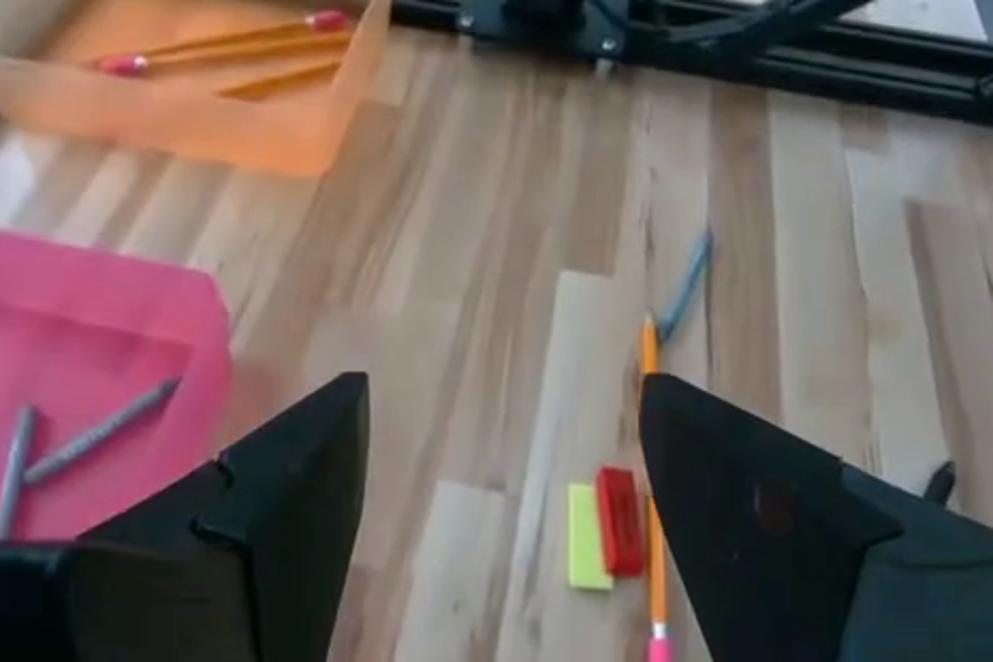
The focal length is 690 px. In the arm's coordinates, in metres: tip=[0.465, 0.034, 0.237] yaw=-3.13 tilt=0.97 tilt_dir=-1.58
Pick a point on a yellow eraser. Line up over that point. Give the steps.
Yellow eraser: at (590, 577)
Where the gripper would land: (467, 650)
Gap right in the picture ≈ 0.059 m
Gap up in the picture ≈ 0.030 m
Picture right, in the arm's axes = (cos(yaw), sin(yaw)) = (cos(-3.13), sin(-3.13)) = (-1.000, -0.012)
Picture up, in the arm's axes = (-sin(yaw), cos(yaw)) = (0.012, -1.000)
Move = gap right · picture right + gap up · picture up = 0.059 · (-1.000, -0.012) + 0.030 · (0.012, -1.000) = (-0.059, -0.031) m
Target = tip + move = (0.465, 0.034) + (-0.059, -0.031) = (0.406, 0.003) m
Length of the move = √((-0.059)² + (-0.031)²) = 0.067 m
Lined up already (within 0.02 m)? 0.067 ≥ 0.02, so no
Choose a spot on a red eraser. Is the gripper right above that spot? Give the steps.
Red eraser: at (618, 507)
Where the gripper would land: (467, 650)
Gap right in the picture ≈ 0.074 m
Gap up in the picture ≈ 0.060 m
Picture right, in the arm's axes = (cos(yaw), sin(yaw)) = (cos(-3.13), sin(-3.13)) = (-1.000, -0.012)
Picture up, in the arm's axes = (-sin(yaw), cos(yaw)) = (0.012, -1.000)
Move = gap right · picture right + gap up · picture up = 0.074 · (-1.000, -0.012) + 0.060 · (0.012, -1.000) = (-0.073, -0.061) m
Target = tip + move = (0.465, 0.034) + (-0.073, -0.061) = (0.392, -0.027) m
Length of the move = √((-0.073)² + (-0.061)²) = 0.095 m
Lined up (within 0.02 m)? 0.095 ≥ 0.02, so no
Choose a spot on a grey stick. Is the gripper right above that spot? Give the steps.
Grey stick: at (62, 455)
Where the gripper would land: (467, 650)
Gap right in the picture ≈ -0.203 m
Gap up in the picture ≈ 0.085 m
Picture right, in the arm's axes = (cos(yaw), sin(yaw)) = (cos(-3.13), sin(-3.13)) = (-1.000, -0.012)
Picture up, in the arm's axes = (-sin(yaw), cos(yaw)) = (0.012, -1.000)
Move = gap right · picture right + gap up · picture up = -0.203 · (-1.000, -0.012) + 0.085 · (0.012, -1.000) = (0.204, -0.083) m
Target = tip + move = (0.465, 0.034) + (0.204, -0.083) = (0.669, -0.049) m
Length of the move = √(0.204² + (-0.083)²) = 0.220 m
Lined up (within 0.02 m)? 0.220 ≥ 0.02, so no
